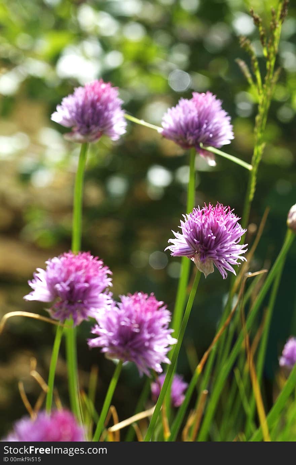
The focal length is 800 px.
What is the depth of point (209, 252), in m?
0.25
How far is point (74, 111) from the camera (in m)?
0.32
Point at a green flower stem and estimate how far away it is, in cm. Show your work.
Location: (75, 249)
Opposite edges: (75, 415), (82, 145)
Span in the image = √((82 − 75)² + (415 − 145)²) = 270 px
True span ≈ 11.0 cm
Distance from the camera = focal length × true span / span in the image = 800 × 11.0 / 270 = 32.6 cm
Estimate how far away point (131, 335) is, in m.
0.26
